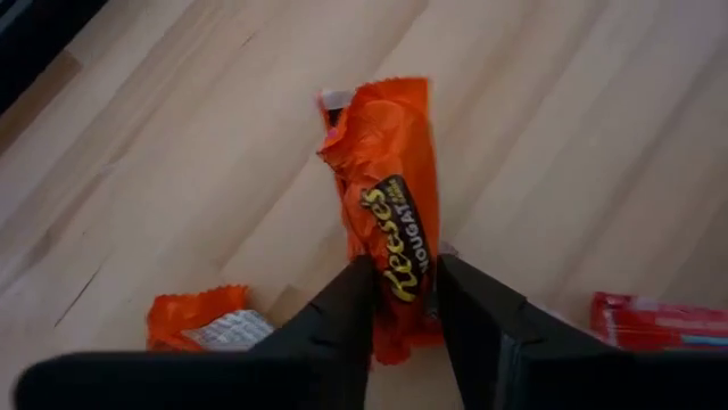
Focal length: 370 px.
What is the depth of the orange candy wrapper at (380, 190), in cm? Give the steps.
Actual span: about 7.5 cm
Edge pixels: (369, 83), (398, 362)
Span in the image = sqrt((398 - 369)^2 + (362 - 83)^2) = 281 px
Depth = focal length * actual span / span in the image = 370 * 7.5 / 281 = 9.9 cm
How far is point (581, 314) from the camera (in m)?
0.106
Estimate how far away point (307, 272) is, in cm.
12.2
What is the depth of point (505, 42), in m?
0.132
